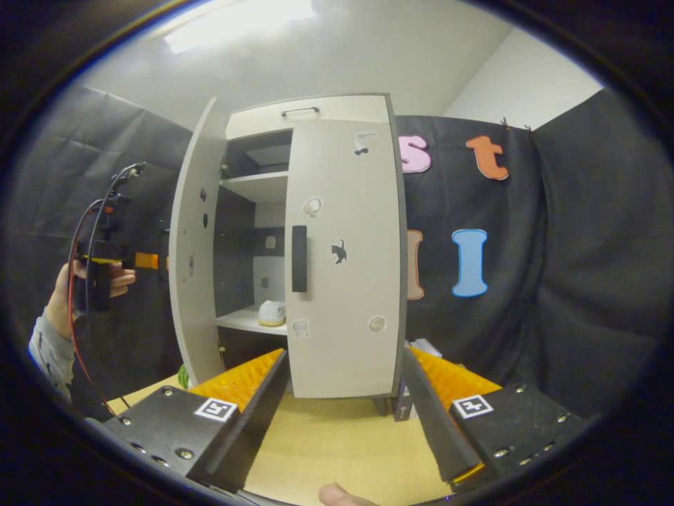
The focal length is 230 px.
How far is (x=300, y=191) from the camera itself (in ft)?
1.64

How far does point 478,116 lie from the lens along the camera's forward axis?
119.2 cm

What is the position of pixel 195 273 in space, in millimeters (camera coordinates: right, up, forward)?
(-343, -54, 465)

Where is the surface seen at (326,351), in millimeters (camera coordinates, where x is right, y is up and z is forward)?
(-26, -262, 484)

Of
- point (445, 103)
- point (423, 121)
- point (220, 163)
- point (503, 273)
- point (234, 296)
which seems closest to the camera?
point (220, 163)

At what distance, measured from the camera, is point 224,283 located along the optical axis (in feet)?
2.02

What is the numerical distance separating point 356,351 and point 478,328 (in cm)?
69.1

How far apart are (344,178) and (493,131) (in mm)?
1003

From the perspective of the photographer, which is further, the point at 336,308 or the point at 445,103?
the point at 445,103

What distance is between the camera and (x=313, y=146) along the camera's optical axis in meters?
0.50

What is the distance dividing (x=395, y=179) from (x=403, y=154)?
0.56m

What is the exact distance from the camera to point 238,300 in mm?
702

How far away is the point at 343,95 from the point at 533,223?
1.00 m

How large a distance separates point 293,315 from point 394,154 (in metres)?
0.51

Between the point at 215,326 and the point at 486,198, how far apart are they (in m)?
1.16

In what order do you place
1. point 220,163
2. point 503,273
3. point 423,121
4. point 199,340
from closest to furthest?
point 199,340
point 220,163
point 503,273
point 423,121

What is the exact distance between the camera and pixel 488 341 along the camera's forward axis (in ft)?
2.65

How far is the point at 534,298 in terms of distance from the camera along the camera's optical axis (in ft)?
2.48

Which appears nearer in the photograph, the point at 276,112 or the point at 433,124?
the point at 276,112

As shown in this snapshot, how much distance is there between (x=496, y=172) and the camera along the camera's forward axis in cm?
80.0

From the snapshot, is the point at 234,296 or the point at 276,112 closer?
the point at 276,112

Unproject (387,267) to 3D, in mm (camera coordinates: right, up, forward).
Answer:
(114, -37, 494)

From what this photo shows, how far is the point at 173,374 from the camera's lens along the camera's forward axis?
2.506 ft
